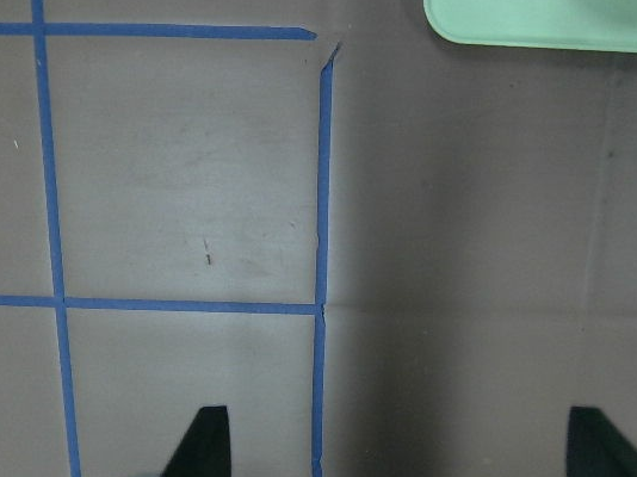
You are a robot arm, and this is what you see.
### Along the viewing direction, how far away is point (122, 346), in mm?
519 mm from the camera.

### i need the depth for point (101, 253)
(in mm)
About 501 mm from the camera.

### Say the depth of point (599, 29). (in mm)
Depth: 439 mm.

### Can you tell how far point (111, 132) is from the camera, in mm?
About 478 mm.

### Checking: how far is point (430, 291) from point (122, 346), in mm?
It comes to 288 mm.

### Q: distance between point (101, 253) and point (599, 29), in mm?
Best guess: 464 mm.

